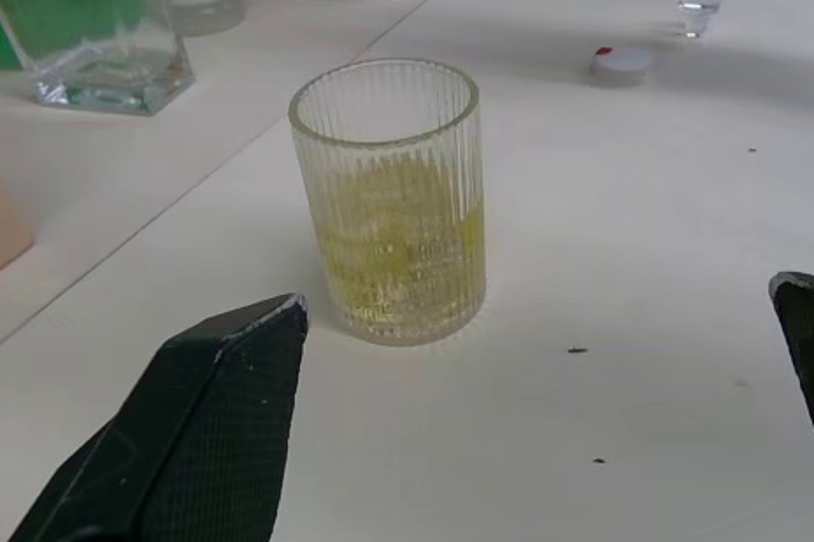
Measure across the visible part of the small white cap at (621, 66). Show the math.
Real size ~ 3.8 cm
Edges: (592, 66), (651, 66)
Size in the image = 651 - 592 = 59 px
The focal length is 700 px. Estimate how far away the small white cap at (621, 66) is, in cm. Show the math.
Depth = focal length * real size / size in the image = 700 * 3.8 / 59 = 45.1 cm
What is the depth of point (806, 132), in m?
0.386
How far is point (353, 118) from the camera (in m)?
0.276
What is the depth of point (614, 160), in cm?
37.2
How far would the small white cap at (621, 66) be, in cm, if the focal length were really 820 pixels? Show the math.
Depth = focal length * real size / size in the image = 820 * 3.8 / 59 = 52.8 cm
